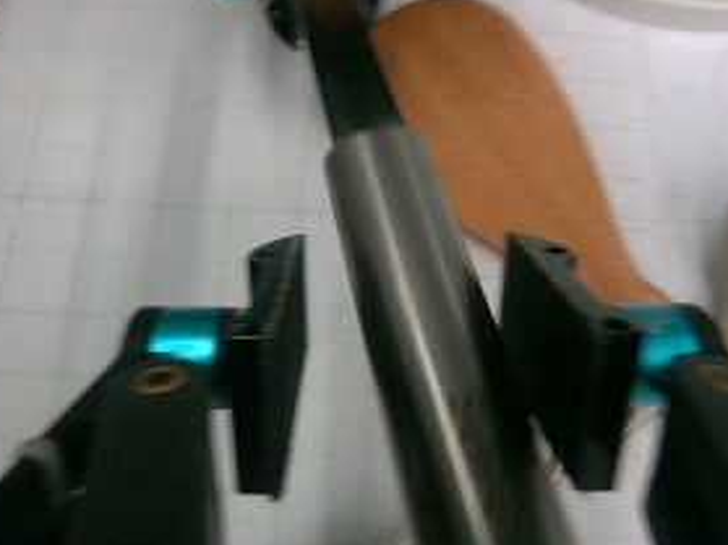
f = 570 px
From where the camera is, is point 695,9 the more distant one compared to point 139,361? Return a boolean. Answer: True
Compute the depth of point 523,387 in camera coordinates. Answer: 8.6 centimeters
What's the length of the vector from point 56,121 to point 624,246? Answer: 20.0 centimeters
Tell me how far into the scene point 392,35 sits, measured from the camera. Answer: 20.2 centimeters
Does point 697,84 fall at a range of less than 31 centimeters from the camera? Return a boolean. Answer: True
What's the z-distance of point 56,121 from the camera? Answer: 19.6 centimeters
